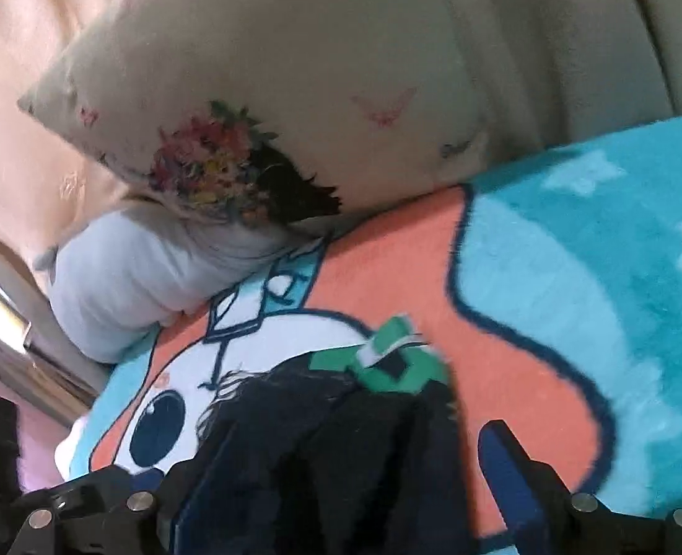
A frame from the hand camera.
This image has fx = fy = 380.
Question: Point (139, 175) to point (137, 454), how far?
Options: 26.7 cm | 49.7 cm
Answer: 26.7 cm

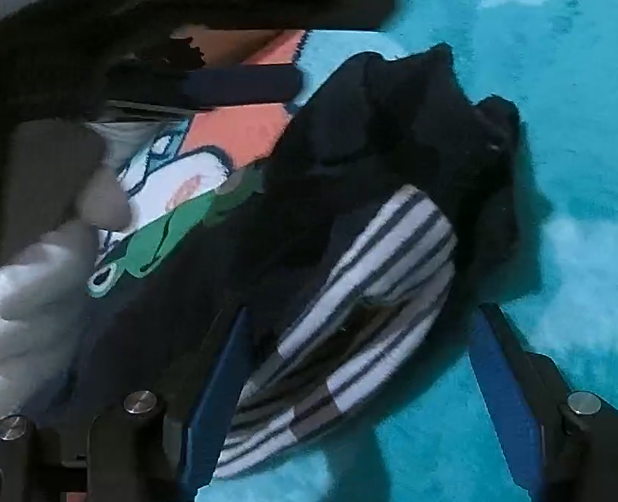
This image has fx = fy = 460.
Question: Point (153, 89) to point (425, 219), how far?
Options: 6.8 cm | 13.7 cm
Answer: 13.7 cm

